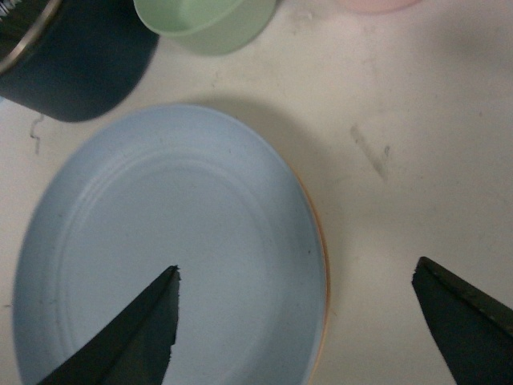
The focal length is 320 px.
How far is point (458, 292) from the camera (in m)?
0.08
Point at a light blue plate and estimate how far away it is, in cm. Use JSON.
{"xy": [179, 186], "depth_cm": 23.5}
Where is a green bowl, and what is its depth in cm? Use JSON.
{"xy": [212, 27], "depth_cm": 21.9}
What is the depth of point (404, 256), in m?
0.18
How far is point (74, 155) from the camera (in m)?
0.24
